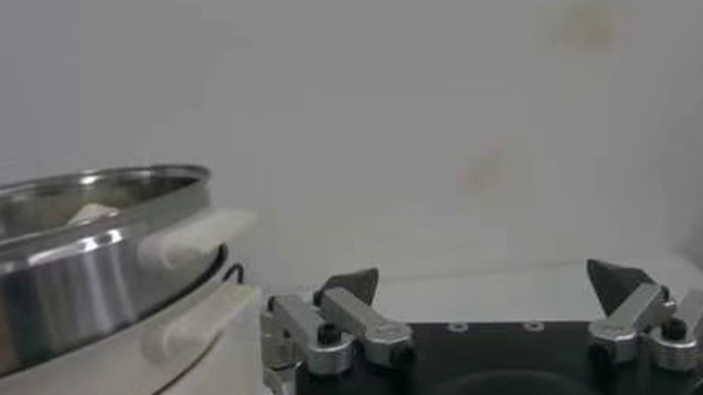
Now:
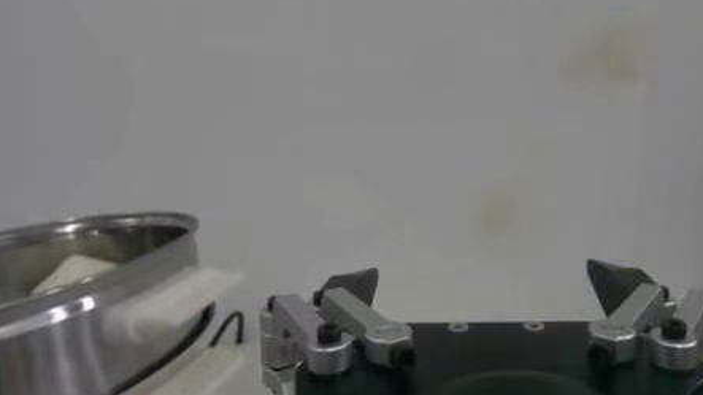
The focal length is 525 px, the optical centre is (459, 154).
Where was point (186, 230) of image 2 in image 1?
[199, 179]
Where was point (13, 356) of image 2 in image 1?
[53, 278]
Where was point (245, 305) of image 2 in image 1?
[241, 261]
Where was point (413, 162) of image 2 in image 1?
[402, 122]
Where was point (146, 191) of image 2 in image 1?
[142, 151]
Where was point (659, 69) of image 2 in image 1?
[634, 34]
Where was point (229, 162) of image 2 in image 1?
[223, 123]
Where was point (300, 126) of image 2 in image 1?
[293, 87]
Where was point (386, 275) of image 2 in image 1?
[376, 230]
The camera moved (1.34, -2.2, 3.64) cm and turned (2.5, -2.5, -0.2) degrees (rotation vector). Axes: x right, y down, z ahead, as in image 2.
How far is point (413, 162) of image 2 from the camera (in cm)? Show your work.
Match in image 1: (402, 122)
Lens distortion: small
With the camera's turn undone = (402, 122) rotated by (-2.5, 2.5, 0.2) degrees = (425, 145)
Shift in y = 145 - 162 = -17 px
Pixels from centre = 145 - 154 = -9 px
Depth = (focal length * move down - pixels from centre * move ahead) / shift = (525 * (-2.2) - (-9) * 3.64) / (-17) = (-1155 - (-32.76)) / (-17) = -1122.24 / (-17) = 66.0 cm
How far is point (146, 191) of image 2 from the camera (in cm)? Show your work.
Match in image 1: (142, 151)
Lens distortion: small
With the camera's turn undone = (142, 151) rotated by (-2.5, 2.5, 0.2) degrees = (172, 173)
Shift in x = 172 - 146 = 26 px
Pixels from centre = 172 - 459 = -287 px
Depth = (focal length * move right - pixels from centre * move ahead) / shift = (525 * 1.34 - (-287) * 3.64) / 26 = (703.5 - (-1044.68)) / 26 = 1748.18 / 26 = 67.2 cm
